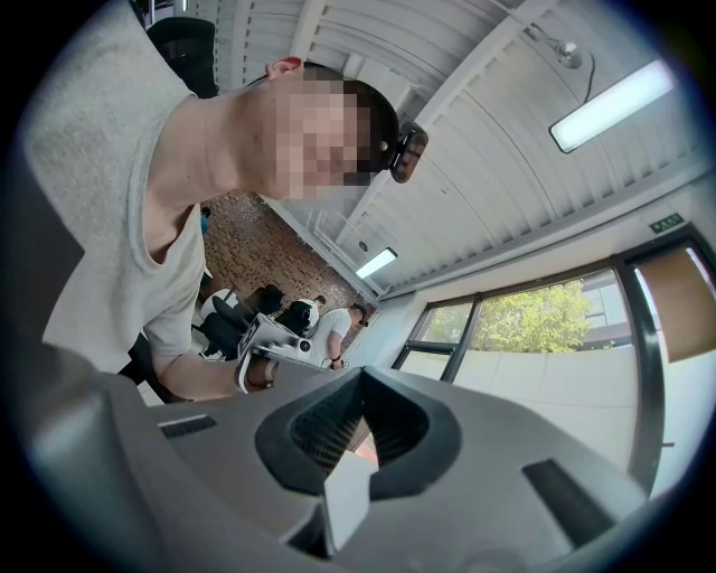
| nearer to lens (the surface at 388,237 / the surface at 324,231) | The surface at 388,237 |
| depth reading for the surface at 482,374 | 1.20 m |
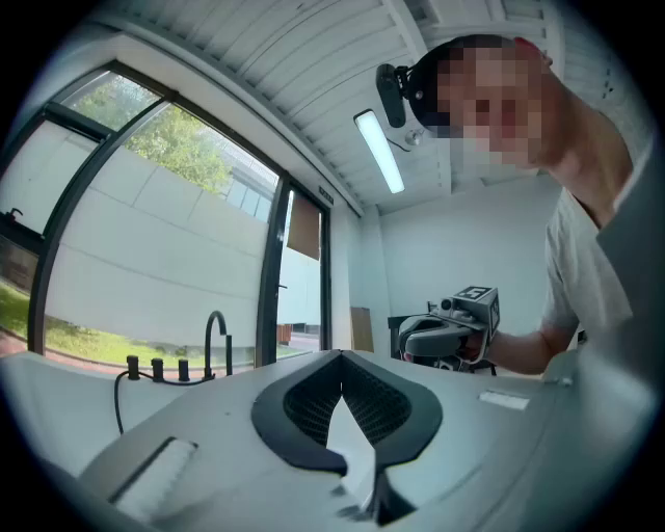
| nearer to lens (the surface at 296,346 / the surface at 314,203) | The surface at 296,346 |
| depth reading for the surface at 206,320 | 0.85 m |
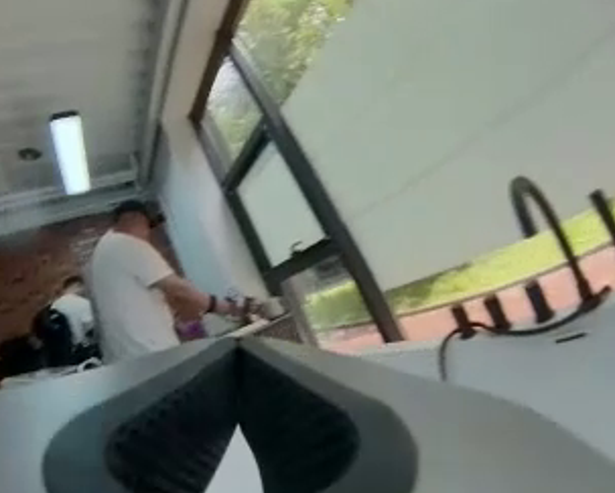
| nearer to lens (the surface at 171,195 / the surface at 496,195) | The surface at 496,195 |
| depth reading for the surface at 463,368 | 0.72 m |
